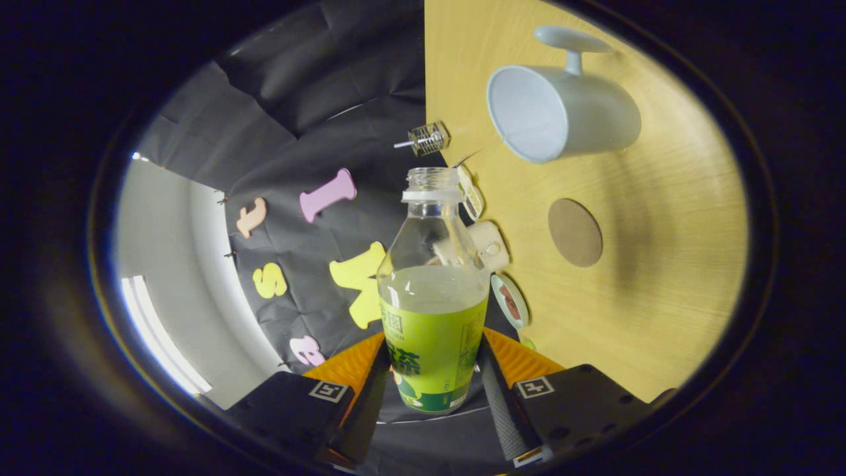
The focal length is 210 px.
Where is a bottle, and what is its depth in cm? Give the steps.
Location: (430, 276)
Endpoints: (380, 297), (487, 283)
Size in the image = √((487 - 380)² + (297 - 283)²) = 108 px
Physical size ≈ 5.3 cm
Depth = focal length × physical size / size in the image = 210 × 5.3 / 108 = 10.3 cm
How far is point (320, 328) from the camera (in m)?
0.873
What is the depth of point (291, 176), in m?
0.812
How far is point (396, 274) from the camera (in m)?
0.098
